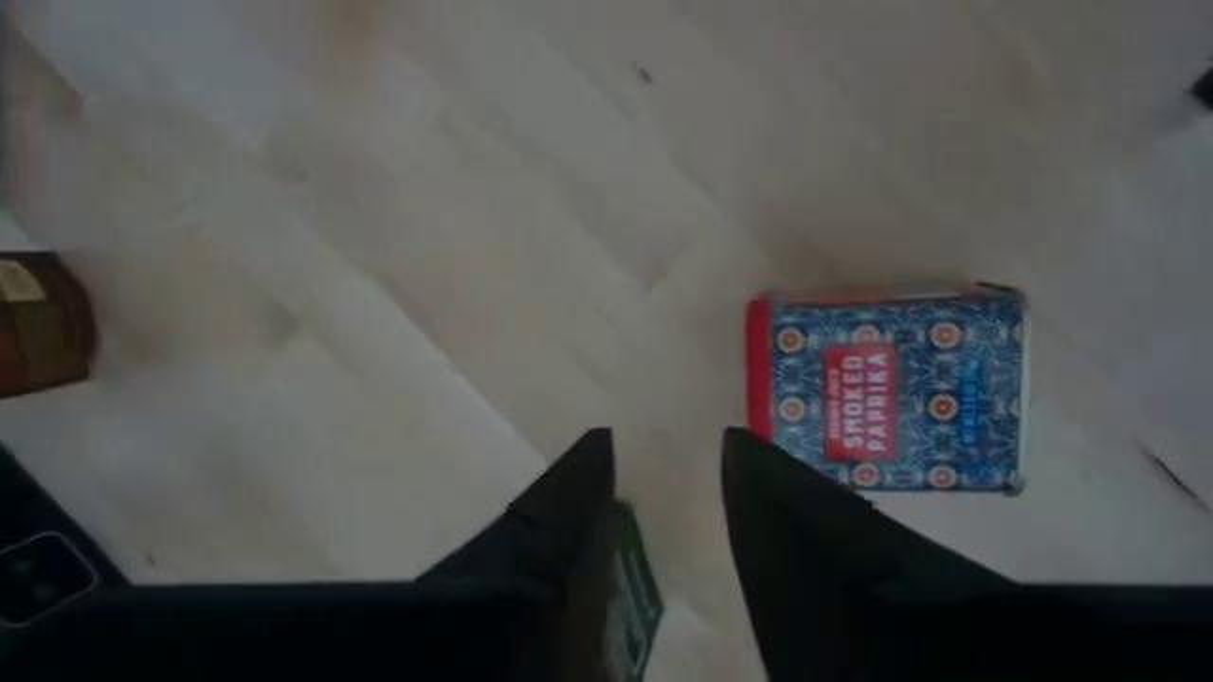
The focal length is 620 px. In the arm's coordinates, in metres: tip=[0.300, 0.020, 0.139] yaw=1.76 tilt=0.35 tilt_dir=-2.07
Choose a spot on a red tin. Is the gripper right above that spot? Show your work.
Red tin: at (886, 387)
Spot straight below the gripper: (733, 340)
Offset right in the picture ~ 0.049 m
Offset up in the picture ~ -0.007 m
Picture right, in the arm's axes = (cos(yaw), sin(yaw)) = (cos(1.76), sin(1.76)) = (-0.188, 0.982)
Picture up, in the arm's axes = (-sin(yaw), cos(yaw)) = (-0.982, -0.188)
Move = offset right * picture right + offset up * picture up = 0.049 * (-0.188, 0.982) + (-0.007) * (-0.982, -0.188) = (-0.002, 0.049) m
Goal = tip + move = (0.300, 0.020) + (-0.002, 0.049) = (0.298, 0.069) m
Distance to move = sqrt((-0.002)**2 + 0.049**2) = 0.049 m
Lined up (within 0.02 m)? 0.049 >= 0.02, so no
